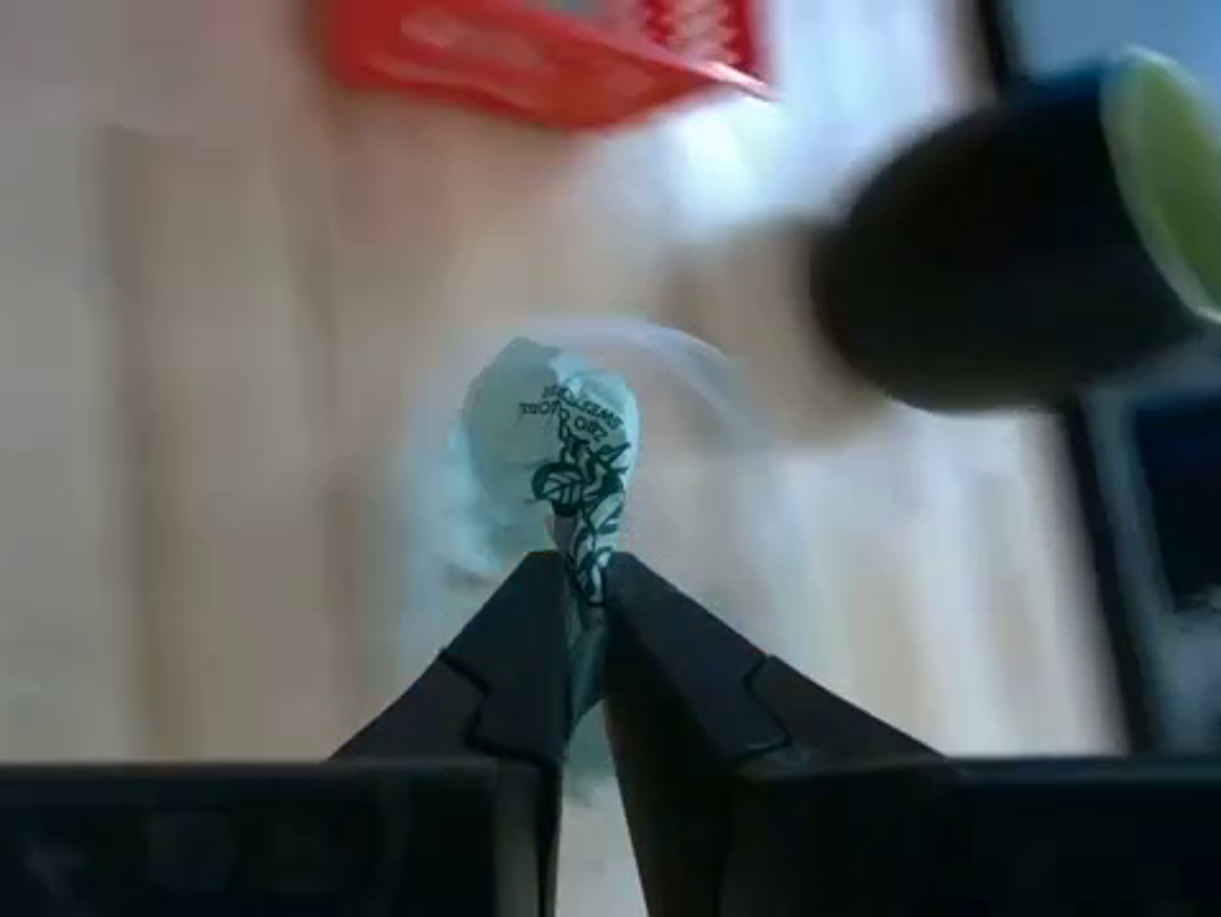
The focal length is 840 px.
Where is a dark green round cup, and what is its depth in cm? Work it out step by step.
Position in the image: (1030, 256)
Opposite edges: (979, 110), (1081, 385)
Size in the image = √((1081 − 979)² + (385 − 110)²) = 293 px
True size ≈ 8.8 cm
Distance from the camera = focal length × true size / size in the image = 840 × 8.8 / 293 = 25.2 cm
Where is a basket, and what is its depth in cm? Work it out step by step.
Position in the image: (555, 62)
Opposite edges: (333, 65), (762, 65)
Size in the image = 762 − 333 = 429 px
True size ≈ 10.9 cm
Distance from the camera = focal length × true size / size in the image = 840 × 10.9 / 429 = 21.3 cm
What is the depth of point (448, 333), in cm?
21.5
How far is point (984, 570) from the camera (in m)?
0.334
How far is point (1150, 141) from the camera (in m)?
0.261
